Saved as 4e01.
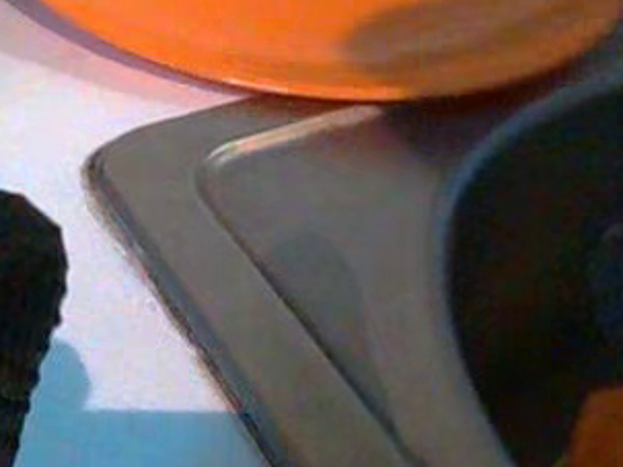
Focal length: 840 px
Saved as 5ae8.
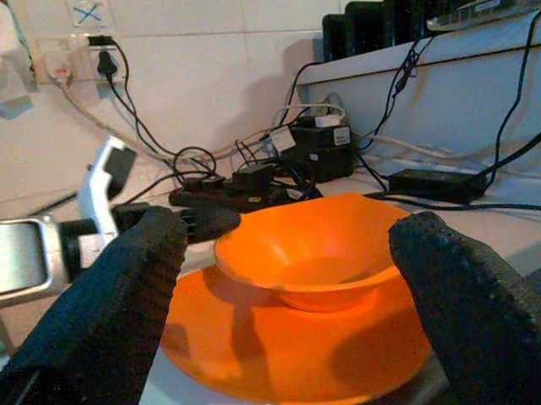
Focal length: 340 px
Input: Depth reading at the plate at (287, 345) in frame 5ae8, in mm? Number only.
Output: 252
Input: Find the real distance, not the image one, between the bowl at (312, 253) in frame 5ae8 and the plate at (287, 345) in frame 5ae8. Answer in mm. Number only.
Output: 128
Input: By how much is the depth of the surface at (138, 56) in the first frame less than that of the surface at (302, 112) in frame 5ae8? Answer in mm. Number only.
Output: 521
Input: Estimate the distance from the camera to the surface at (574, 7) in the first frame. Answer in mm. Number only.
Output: 273
